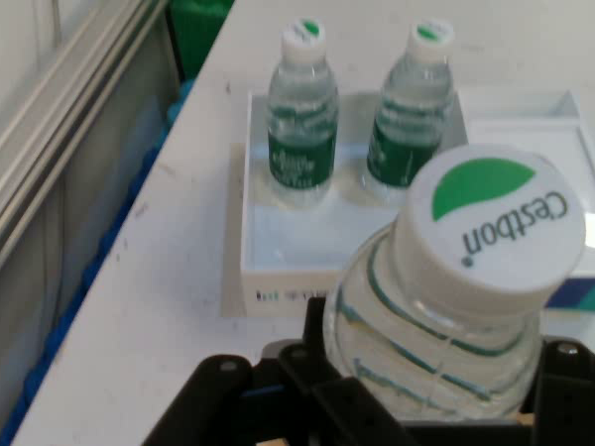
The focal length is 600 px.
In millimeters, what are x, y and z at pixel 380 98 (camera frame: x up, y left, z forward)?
(103, -68, 494)

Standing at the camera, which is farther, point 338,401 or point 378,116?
point 378,116

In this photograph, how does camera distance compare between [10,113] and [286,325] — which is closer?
[286,325]

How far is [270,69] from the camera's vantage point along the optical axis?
691mm

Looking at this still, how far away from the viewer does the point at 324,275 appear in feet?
1.476

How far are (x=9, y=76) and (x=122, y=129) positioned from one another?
299 mm

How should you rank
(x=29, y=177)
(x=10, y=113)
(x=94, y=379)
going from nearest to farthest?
(x=94, y=379) < (x=29, y=177) < (x=10, y=113)

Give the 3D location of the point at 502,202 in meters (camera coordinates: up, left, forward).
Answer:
(0.004, -0.040, 0.119)

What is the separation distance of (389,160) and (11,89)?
0.456m

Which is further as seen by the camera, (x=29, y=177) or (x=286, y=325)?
(x=29, y=177)

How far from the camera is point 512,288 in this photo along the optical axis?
11.0 centimetres

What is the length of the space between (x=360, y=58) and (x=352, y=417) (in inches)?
25.24

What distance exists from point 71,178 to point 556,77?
2.129 feet

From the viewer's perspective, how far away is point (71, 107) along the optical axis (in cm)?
68.5

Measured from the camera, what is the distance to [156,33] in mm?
1026

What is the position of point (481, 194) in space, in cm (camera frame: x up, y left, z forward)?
(0.6, -3.7, 12.0)

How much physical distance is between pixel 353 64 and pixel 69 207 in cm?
46.6

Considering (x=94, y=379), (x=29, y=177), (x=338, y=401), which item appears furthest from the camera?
(x=29, y=177)

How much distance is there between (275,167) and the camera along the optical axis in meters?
0.533

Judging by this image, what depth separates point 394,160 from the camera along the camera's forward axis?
0.512 meters

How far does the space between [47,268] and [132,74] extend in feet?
1.111

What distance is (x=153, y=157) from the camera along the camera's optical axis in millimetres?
895

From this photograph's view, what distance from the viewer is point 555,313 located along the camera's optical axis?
512 mm
